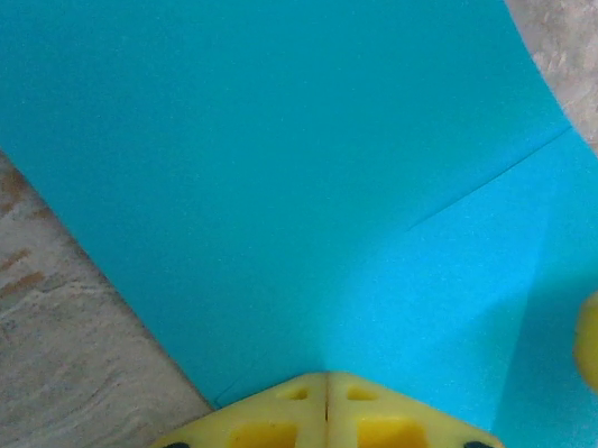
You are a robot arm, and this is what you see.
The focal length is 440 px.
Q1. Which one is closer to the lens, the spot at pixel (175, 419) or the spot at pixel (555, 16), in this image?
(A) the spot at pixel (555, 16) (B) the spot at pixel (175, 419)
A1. (B) the spot at pixel (175, 419)

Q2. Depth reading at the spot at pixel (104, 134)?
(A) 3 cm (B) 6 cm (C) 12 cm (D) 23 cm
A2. (B) 6 cm

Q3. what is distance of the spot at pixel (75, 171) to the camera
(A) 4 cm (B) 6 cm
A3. (B) 6 cm

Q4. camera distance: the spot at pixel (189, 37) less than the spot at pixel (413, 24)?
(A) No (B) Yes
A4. (B) Yes

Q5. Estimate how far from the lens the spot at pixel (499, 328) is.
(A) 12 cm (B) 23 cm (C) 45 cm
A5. (A) 12 cm

